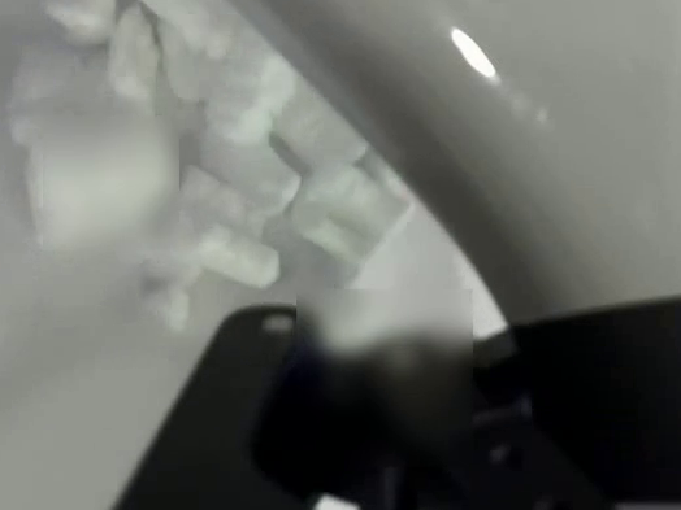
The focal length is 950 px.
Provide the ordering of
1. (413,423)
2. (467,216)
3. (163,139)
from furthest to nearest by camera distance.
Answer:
1. (163,139)
2. (467,216)
3. (413,423)

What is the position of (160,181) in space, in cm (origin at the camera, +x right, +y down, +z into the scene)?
(-4.2, -1.8, 23.0)

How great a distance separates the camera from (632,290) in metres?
0.12

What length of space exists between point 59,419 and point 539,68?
6.13 inches

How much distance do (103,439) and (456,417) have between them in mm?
148

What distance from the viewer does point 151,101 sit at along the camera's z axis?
22.8 centimetres

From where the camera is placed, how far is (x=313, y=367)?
13.1 centimetres

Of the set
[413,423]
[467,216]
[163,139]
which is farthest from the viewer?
[163,139]

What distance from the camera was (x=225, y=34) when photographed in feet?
0.75

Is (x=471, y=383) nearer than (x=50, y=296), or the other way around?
(x=471, y=383)

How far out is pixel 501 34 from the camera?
0.390 feet

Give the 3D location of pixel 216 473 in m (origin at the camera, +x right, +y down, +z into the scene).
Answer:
(-0.012, 0.022, 0.101)

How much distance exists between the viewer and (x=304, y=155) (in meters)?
0.24

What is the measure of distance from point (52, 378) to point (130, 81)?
7.1cm

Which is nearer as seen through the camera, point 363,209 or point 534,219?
point 534,219

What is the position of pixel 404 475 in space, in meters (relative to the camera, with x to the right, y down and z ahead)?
(0.008, 0.025, 0.111)

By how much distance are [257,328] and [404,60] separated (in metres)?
0.04

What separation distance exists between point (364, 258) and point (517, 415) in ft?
0.51

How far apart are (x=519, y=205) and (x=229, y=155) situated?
0.405 ft

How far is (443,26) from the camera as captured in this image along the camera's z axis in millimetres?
118

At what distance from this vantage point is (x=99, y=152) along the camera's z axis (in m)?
0.22

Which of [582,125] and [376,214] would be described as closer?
[582,125]

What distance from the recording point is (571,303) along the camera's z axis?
0.13 metres
